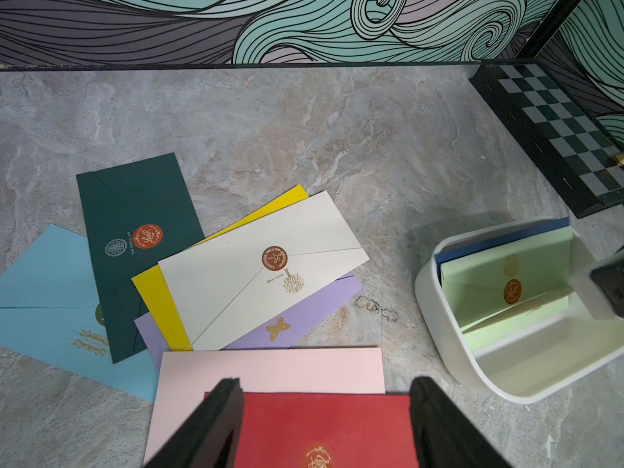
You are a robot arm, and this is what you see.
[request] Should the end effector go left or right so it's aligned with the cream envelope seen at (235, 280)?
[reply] left
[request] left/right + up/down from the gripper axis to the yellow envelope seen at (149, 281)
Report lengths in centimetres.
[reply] 18.7 centimetres left, 7.6 centimetres down
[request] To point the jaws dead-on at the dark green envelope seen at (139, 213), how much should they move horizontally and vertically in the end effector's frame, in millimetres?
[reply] 219 millimetres left, 27 millimetres down
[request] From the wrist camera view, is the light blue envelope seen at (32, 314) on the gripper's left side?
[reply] yes
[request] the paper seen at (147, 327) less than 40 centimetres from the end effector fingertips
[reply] yes
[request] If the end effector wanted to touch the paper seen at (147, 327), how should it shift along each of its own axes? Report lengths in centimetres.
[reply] 17.9 centimetres left, 10.5 centimetres down, 13.5 centimetres forward
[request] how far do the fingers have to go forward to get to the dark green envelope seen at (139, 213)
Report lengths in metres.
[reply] 0.226 metres
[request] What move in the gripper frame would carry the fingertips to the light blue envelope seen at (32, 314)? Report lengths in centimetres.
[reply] 28.0 centimetres left, 8.5 centimetres down, 13.0 centimetres forward
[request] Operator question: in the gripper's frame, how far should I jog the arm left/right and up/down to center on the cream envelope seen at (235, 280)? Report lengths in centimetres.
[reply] 10.2 centimetres left, 8.6 centimetres down
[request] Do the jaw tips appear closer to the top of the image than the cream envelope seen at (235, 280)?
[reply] no
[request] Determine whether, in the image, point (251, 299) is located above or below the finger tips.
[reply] above
